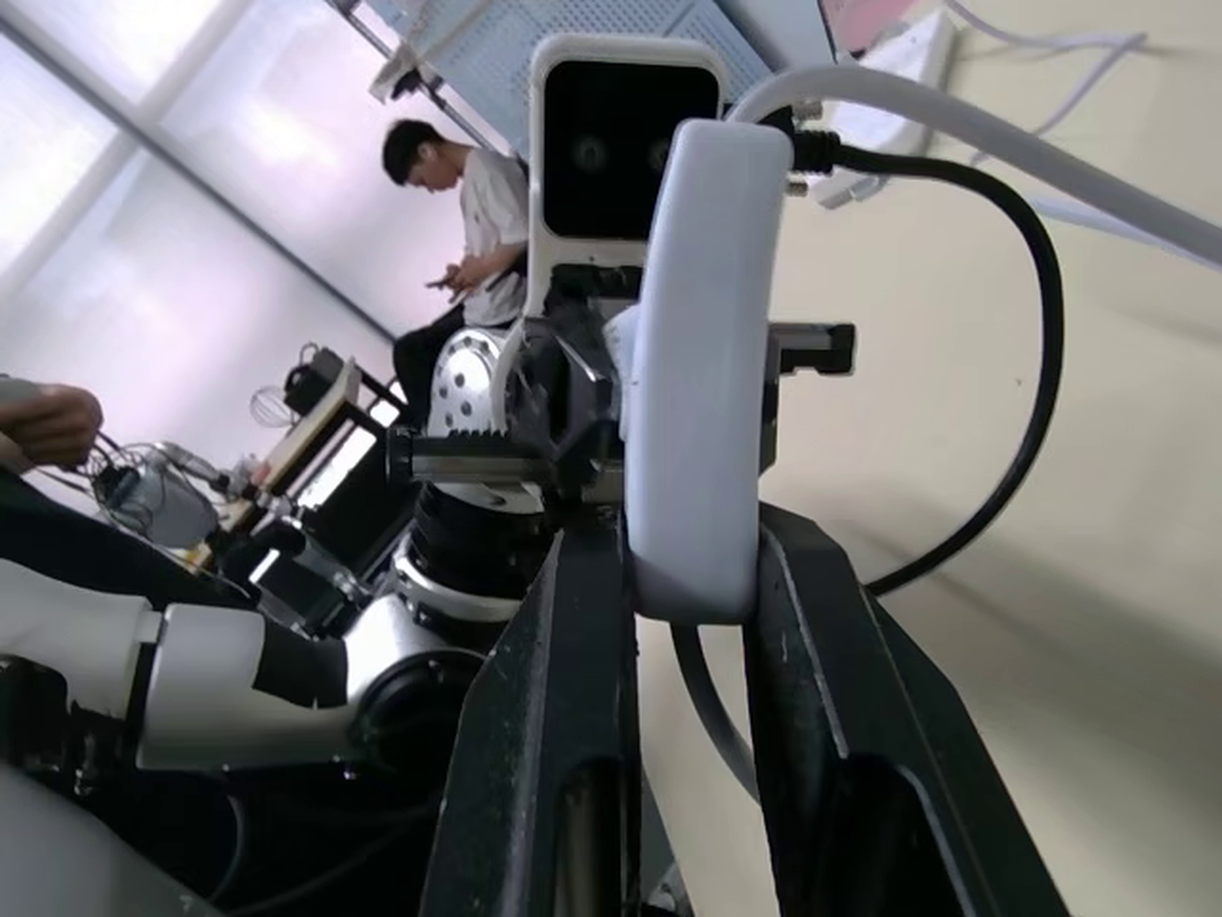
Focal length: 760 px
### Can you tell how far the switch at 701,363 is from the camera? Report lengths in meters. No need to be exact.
The switch at 701,363 sits about 0.08m away.

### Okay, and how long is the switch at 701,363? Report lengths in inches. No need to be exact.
Looks like 2in.

